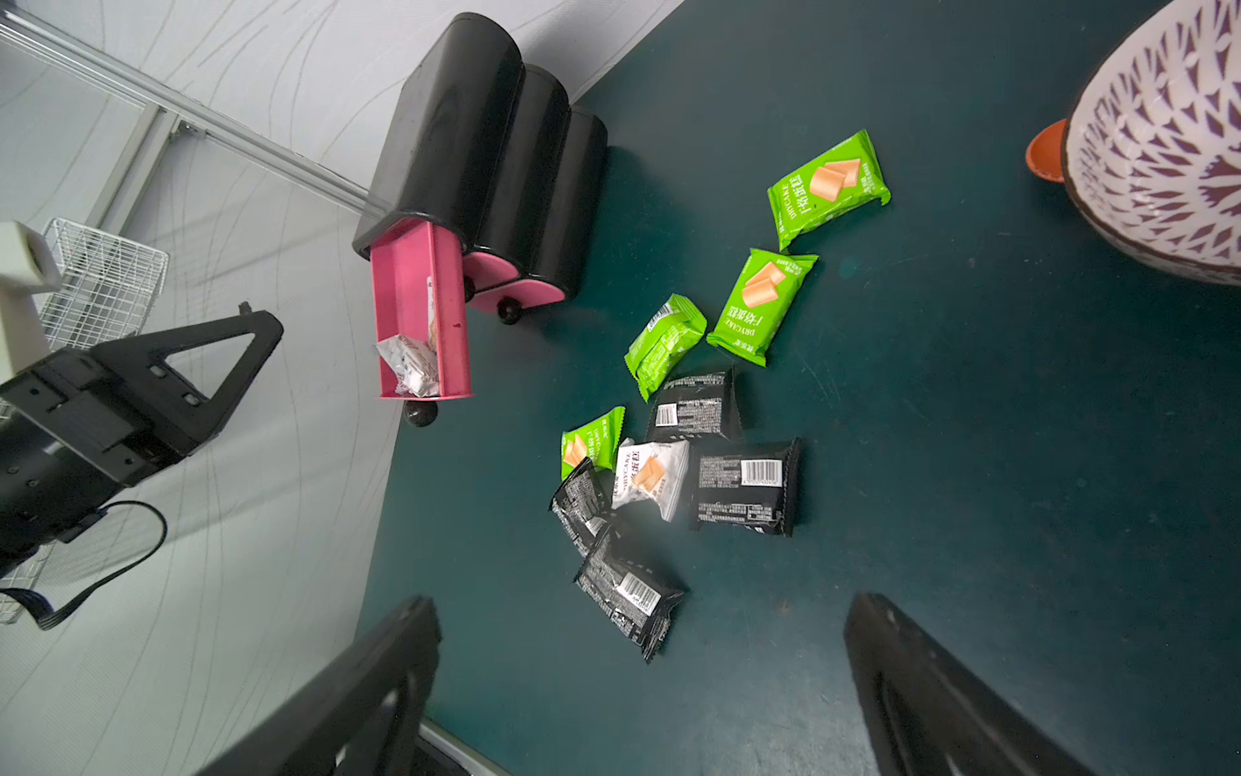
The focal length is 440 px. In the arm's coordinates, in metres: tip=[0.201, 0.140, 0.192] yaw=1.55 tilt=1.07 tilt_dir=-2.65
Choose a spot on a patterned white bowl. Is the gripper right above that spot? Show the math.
Patterned white bowl: pixel (1144, 87)
Where the gripper would land: (880, 602)
Error right in the image: about 0.146 m
Error up in the image: about 0.179 m
Image right, in the arm's axes = (cos(yaw), sin(yaw)) = (cos(1.55), sin(1.55)) = (0.021, 1.000)
Image up, in the arm's axes = (-sin(yaw), cos(yaw)) = (-1.000, 0.021)
Move = error right * image right + error up * image up = 0.146 * (0.021, 1.000) + 0.179 * (-1.000, 0.021) = (-0.176, 0.150) m
Goal = tip + move = (0.201, 0.140) + (-0.176, 0.150) = (0.025, 0.290) m
Distance to move = sqrt((-0.176)^2 + 0.150^2) = 0.231 m
Lined up (within 0.02 m)? 0.231 >= 0.02, so no
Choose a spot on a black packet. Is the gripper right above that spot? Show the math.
Black packet: pixel (743, 475)
Where the gripper would land: (880, 602)
Error right in the image: about -0.062 m
Error up in the image: about 0.068 m
Image right, in the arm's axes = (cos(yaw), sin(yaw)) = (cos(1.55), sin(1.55)) = (0.021, 1.000)
Image up, in the arm's axes = (-sin(yaw), cos(yaw)) = (-1.000, 0.021)
Move = error right * image right + error up * image up = -0.062 * (0.021, 1.000) + 0.068 * (-1.000, 0.021) = (-0.069, -0.061) m
Goal = tip + move = (0.201, 0.140) + (-0.069, -0.061) = (0.132, 0.079) m
Distance to move = sqrt((-0.069)^2 + (-0.061)^2) = 0.092 m
Lined up (within 0.02 m)? 0.092 >= 0.02, so no
